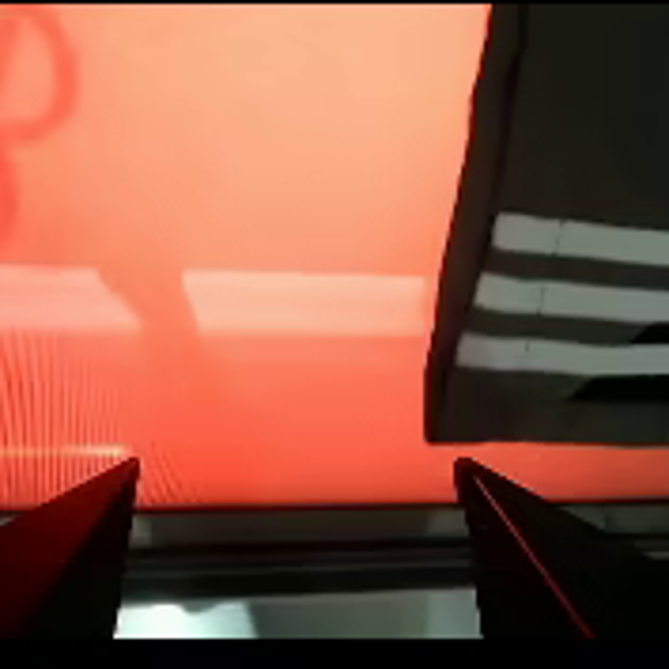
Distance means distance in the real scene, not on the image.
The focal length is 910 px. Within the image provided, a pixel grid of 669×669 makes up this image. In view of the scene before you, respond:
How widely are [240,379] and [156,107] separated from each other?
86 mm

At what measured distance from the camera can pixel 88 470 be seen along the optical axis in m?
0.278

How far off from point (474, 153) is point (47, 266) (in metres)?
0.121

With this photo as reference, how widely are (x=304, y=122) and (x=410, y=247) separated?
49 mm

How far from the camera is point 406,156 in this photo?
251 mm

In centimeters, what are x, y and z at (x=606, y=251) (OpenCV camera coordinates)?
(7.9, -2.4, 27.0)

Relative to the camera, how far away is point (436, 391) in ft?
0.932

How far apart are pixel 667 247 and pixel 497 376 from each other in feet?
0.203

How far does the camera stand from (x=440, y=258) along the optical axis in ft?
0.876

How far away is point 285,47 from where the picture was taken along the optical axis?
0.231m

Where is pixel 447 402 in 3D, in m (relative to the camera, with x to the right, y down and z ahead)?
(0.035, 0.021, 0.283)

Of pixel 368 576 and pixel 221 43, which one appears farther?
pixel 368 576

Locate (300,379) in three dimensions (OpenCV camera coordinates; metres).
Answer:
(-0.010, 0.014, 0.278)

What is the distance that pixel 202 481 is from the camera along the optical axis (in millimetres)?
292

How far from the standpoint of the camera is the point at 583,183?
0.259 meters

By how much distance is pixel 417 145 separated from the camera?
0.821 feet

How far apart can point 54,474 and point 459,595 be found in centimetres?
14.5

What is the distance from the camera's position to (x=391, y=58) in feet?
0.782

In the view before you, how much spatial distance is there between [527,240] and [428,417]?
0.064m
